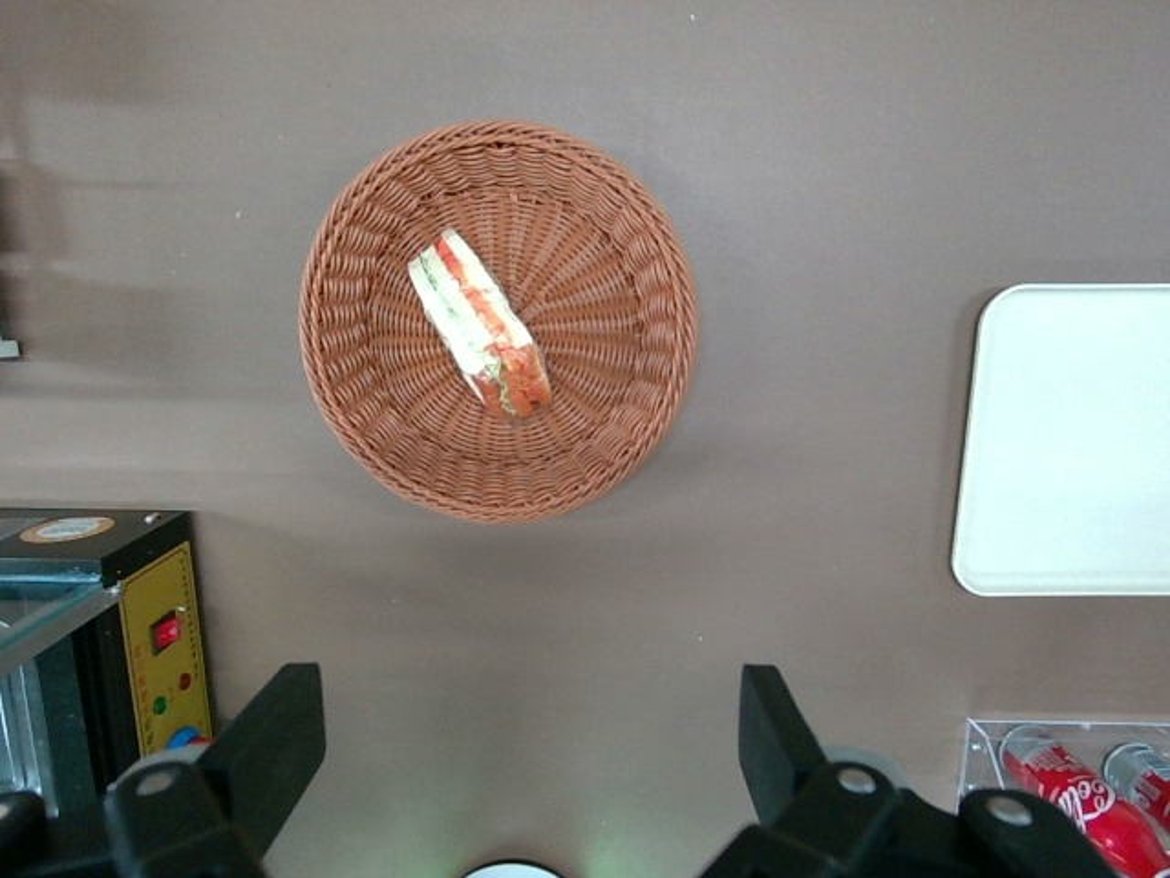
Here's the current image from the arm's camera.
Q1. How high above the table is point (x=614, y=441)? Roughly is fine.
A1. 31 millimeters

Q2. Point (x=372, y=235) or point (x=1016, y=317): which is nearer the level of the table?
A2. point (x=1016, y=317)

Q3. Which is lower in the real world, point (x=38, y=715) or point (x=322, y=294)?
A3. point (x=322, y=294)

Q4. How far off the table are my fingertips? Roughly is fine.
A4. 436 millimeters

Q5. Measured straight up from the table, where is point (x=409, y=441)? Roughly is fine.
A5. 23 millimeters

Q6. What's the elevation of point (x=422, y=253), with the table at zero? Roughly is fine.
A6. 21 millimeters

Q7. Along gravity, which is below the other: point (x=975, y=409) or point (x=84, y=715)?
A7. point (x=975, y=409)

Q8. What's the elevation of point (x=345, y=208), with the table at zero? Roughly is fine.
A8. 55 millimeters

